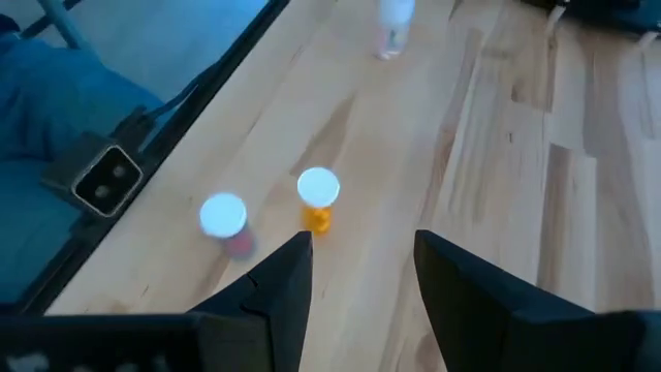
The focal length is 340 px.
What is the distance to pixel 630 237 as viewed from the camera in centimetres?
27.7

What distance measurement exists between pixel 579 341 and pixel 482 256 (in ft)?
0.77

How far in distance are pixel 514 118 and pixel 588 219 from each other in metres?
0.11

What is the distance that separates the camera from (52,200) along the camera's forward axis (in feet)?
1.42

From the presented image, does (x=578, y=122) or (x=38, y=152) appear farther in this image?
(x=38, y=152)

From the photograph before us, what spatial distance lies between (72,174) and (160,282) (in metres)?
0.09

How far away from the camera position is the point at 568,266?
26.2cm

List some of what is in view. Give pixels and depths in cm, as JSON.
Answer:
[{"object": "orange bottle", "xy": [317, 199], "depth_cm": 20.8}, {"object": "blue bottle", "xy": [224, 221], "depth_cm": 19.7}]

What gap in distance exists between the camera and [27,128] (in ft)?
1.53

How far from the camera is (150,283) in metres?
0.23

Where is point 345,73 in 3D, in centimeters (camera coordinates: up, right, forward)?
(11.6, 0.8, 34.4)

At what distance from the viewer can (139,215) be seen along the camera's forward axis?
257 millimetres

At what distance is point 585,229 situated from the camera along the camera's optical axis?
27.7 cm

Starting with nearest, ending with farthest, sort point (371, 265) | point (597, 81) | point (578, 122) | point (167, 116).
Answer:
point (371, 265), point (167, 116), point (578, 122), point (597, 81)

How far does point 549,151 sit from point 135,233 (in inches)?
14.39

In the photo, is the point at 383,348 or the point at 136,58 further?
the point at 136,58

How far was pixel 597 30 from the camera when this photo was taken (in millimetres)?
408

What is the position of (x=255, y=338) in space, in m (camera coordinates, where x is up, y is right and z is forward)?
(-0.024, -0.013, 0.052)
